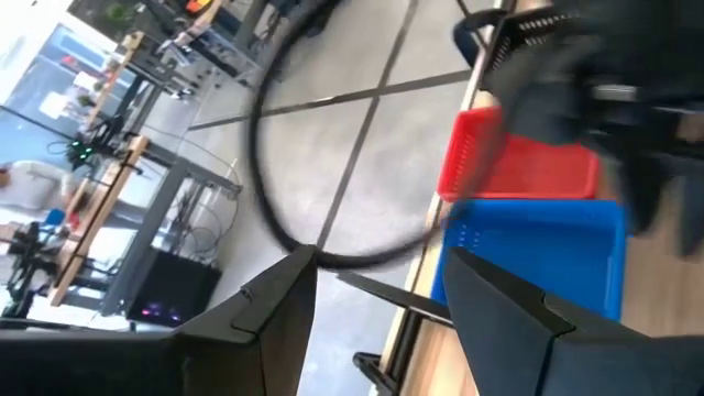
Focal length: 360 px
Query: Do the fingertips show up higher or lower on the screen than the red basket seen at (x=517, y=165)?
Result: lower
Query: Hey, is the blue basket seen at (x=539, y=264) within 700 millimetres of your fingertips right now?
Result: yes
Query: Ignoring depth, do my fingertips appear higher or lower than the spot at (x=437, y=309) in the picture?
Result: higher
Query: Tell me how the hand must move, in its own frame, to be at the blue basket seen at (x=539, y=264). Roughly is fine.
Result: right 181 millimetres, down 132 millimetres, forward 228 millimetres
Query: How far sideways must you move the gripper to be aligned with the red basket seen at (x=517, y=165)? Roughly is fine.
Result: right 189 millimetres
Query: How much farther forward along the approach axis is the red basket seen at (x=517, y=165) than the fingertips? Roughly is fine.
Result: 330 millimetres
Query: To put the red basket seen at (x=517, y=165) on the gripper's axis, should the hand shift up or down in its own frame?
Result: down
